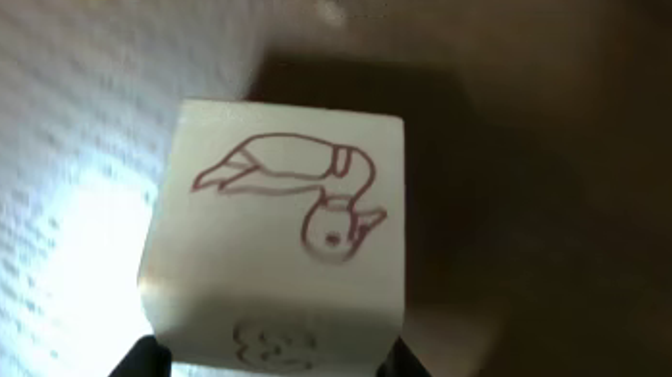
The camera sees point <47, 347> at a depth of 116 mm.
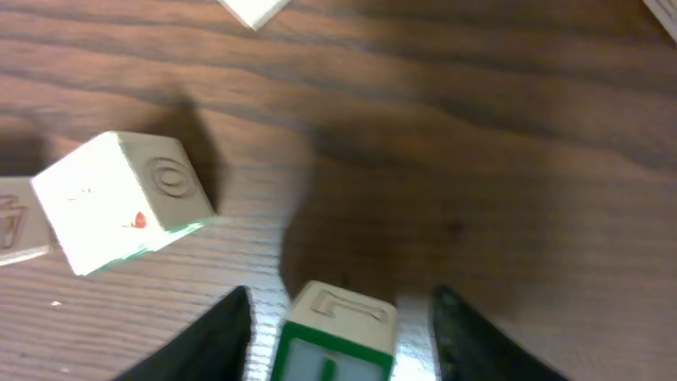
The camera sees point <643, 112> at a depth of 95 mm.
